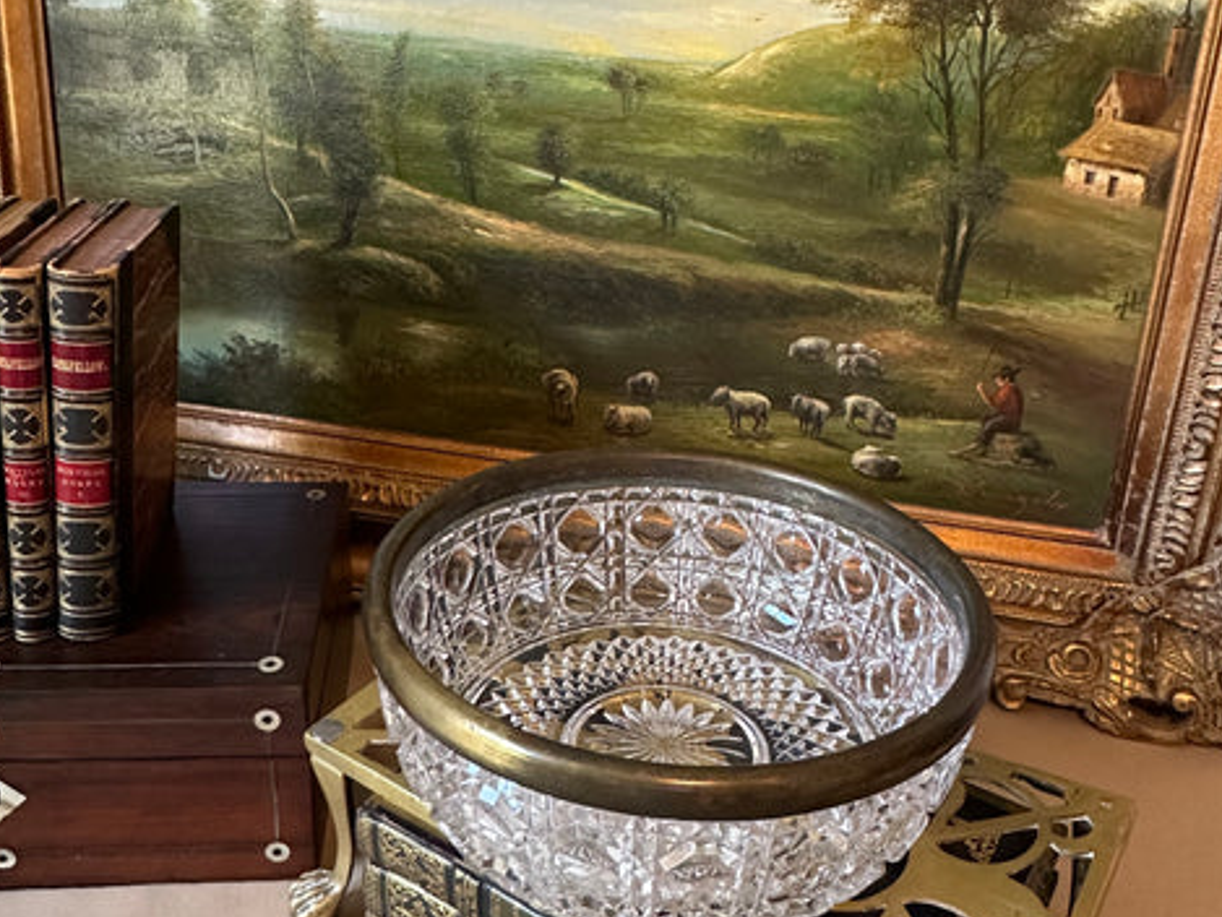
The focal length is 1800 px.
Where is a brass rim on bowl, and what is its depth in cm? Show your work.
Location: (681, 780)
Edges: (363, 618), (988, 686)
Span in pixels = sqrt((988 - 363)^2 + (686 - 618)^2) = 629 px
Real span: about 18.9 cm
Distance = focal length * real span / span in pixels = 1800 * 18.9 / 629 = 54.1 cm
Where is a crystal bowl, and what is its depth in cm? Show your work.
Location: (676, 686)
Edges: (368, 644), (973, 722)
Span in pixels = sqrt((973 - 368)^2 + (722 - 644)^2) = 610 px
Real span: about 23.0 cm
Distance = focal length * real span / span in pixels = 1800 * 23.0 / 610 = 67.9 cm
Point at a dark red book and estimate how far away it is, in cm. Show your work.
Location: (32, 415)
Edges: (22, 639), (37, 227)
Span in pixels = sqrt((37 - 22)^2 + (639 - 227)^2) = 412 px
Real span: about 15.6 cm
Distance = focal length * real span / span in pixels = 1800 * 15.6 / 412 = 68.2 cm
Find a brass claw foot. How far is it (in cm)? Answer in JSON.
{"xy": [332, 879], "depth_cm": 68.2}
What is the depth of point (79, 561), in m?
0.693
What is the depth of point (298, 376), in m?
0.830
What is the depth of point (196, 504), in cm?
79.3
